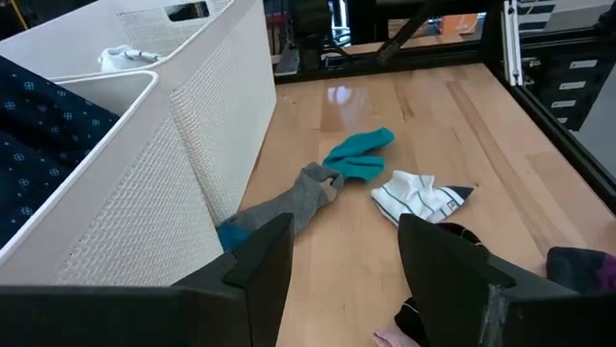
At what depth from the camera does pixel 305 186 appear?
1.380 ft

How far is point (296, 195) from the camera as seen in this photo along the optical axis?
0.417 metres

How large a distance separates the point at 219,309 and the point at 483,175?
18.72 inches

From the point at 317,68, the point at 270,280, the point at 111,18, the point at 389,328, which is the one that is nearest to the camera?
the point at 270,280

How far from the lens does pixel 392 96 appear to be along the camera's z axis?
657 millimetres

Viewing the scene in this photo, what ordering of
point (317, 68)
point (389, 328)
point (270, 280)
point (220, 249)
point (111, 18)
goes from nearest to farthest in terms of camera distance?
point (270, 280) → point (389, 328) → point (220, 249) → point (111, 18) → point (317, 68)

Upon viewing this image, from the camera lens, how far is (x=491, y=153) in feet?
1.578

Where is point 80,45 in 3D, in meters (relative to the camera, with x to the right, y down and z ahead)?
(-0.351, -0.200, 0.468)

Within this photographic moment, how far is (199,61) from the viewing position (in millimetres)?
319

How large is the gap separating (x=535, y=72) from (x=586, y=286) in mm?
680

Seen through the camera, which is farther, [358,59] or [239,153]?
[358,59]

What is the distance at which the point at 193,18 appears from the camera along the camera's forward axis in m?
0.566

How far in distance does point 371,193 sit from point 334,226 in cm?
6.9

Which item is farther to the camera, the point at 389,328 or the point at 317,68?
the point at 317,68

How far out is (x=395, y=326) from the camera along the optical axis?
0.285 m

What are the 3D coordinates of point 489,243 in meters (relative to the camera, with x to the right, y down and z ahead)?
(0.207, 0.076, 0.358)

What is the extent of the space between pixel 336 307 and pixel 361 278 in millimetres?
43

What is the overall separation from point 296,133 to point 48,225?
466 mm

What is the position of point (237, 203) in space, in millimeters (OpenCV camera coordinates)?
(-101, 36, 427)

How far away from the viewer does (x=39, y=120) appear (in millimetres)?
248

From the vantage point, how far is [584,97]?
0.780 meters

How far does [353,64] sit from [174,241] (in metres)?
0.627

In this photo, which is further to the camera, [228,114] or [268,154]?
[268,154]
